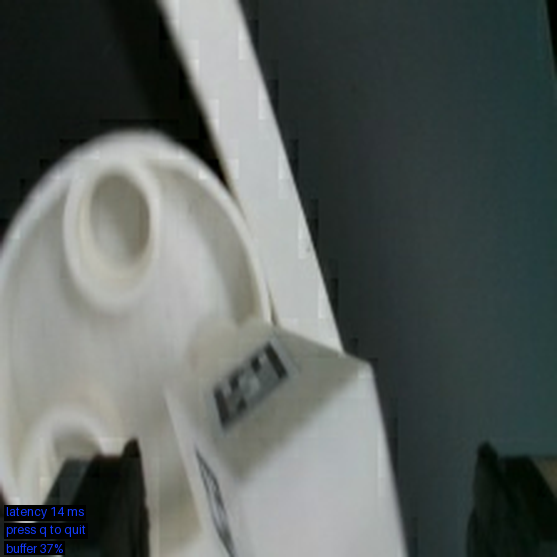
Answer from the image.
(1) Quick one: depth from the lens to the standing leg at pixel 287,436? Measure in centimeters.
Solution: Approximately 9.5 cm
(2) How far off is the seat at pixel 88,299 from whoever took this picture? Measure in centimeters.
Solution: Approximately 15.5 cm
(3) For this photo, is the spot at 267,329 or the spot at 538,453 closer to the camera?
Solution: The spot at 267,329
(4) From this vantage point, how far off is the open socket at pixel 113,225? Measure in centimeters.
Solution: Approximately 15.6 cm
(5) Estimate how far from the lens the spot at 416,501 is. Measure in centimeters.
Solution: Approximately 23.6 cm
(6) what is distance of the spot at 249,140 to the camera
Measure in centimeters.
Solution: Approximately 14.6 cm
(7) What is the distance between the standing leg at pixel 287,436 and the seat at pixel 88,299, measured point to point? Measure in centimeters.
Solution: Approximately 10.0 cm
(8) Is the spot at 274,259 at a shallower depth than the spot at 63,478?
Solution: No
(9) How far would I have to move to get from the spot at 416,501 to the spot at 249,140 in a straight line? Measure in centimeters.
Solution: Approximately 16.6 cm
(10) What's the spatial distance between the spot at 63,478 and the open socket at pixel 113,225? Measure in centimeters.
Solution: Approximately 9.1 cm
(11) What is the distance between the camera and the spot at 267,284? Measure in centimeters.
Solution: Approximately 15.7 cm
